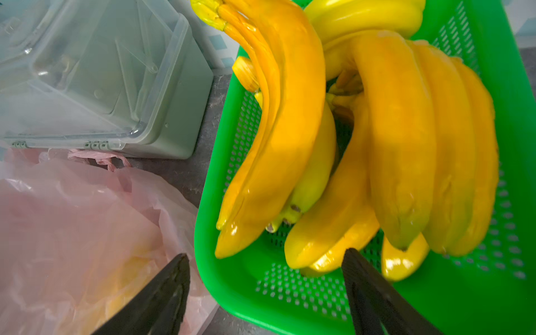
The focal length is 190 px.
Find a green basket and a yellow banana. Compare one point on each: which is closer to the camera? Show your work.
Green basket: at (473, 292), depth ≈ 14.5 cm
Yellow banana: at (451, 214), depth ≈ 12.2 cm
Compare the depths: 12.2 < 14.5
Answer: yellow banana
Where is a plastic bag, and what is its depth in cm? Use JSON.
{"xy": [95, 227], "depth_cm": 20.6}
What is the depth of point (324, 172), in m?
0.157
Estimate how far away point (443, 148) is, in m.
0.123
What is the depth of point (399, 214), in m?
0.122
